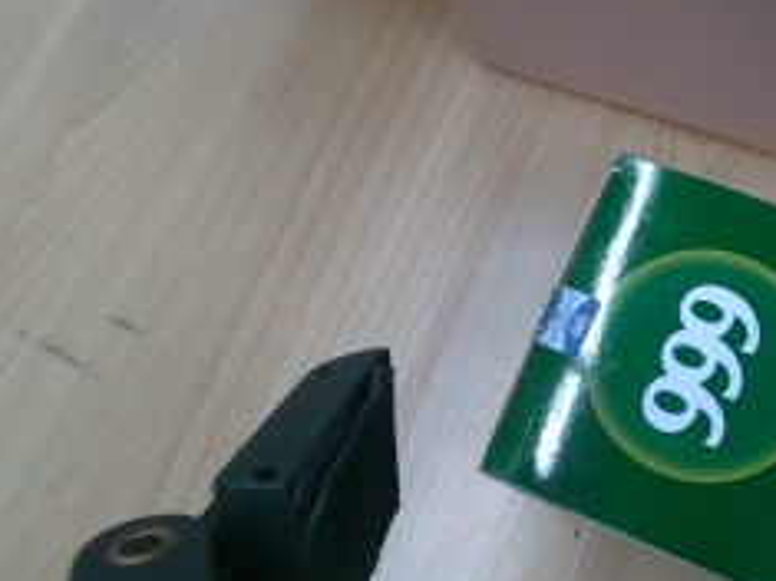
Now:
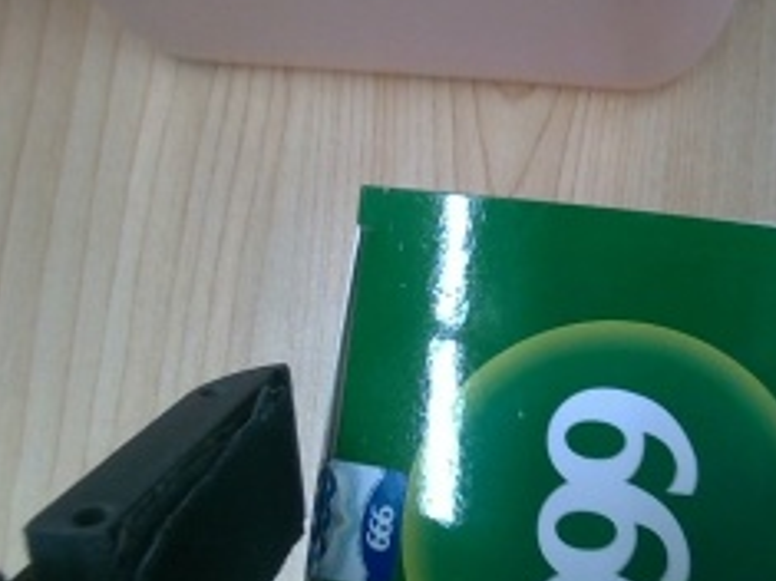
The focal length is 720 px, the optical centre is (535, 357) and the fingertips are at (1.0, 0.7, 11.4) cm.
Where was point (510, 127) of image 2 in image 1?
[692, 160]
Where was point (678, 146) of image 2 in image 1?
out of view
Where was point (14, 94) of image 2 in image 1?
[380, 64]
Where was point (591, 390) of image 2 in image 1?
[713, 285]
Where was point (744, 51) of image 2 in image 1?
out of view
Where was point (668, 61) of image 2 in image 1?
out of view
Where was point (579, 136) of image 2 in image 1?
[738, 178]
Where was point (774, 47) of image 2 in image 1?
out of view
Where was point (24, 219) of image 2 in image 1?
[364, 141]
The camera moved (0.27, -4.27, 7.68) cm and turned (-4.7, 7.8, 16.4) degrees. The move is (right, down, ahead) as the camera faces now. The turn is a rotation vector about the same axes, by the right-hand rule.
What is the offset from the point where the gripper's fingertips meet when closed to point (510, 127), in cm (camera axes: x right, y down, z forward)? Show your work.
Same point in image 1: (692, 160)
Lens distortion: small
Without the rotation = (692, 160) rotated by (4.7, -7.8, -16.4) degrees = (525, 76)
Disparity in y = 76 − 127 = -51 px
Pixels from centre = 76 − 357 = -281 px
Depth = (focal length × move down − pixels from centre × move ahead) ÷ disparity = (720 × (-4.27) − (-281) × 7.68) ÷ (-51) = (-3074.4 − (-2158.08)) ÷ (-51) = -916.32 ÷ (-51) = 18.0 cm
Right of the camera = (x − centre x) × depth ÷ focal length = (510 − 535) × 18.0 ÷ 720 = -0.6 cm
Down from the camera = (y − centre y) × depth ÷ focal length = (127 − 357) × 18.0 ÷ 720 = -5.8 cm
Offset = (right, down, depth) − fingertips = (-0.6, -5.8, 18.0) − (1.0, 0.7, 11.4) = (-1.6, -6.5, 6.6) cm
Between the fingers? no
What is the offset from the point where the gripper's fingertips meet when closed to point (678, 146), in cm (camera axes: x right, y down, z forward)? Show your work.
Same point in image 1: out of view, so can't triangulate
Depth by eye ≈ 17.9 cm
Right of the camera = (x − centre x) × depth ÷ focal length = (678 − 535) × 17.9 ÷ 720 = 3.6 cm
Down from the camera = (y − centre y) × depth ÷ focal length = (146 − 357) × 17.9 ÷ 720 = -5.2 cm
Offset = (right, down, depth) − fingertips = (3.6, -5.2, 17.9) − (1.0, 0.7, 11.4) = (2.6, -5.9, 6.5) cm
Between the fingers? no
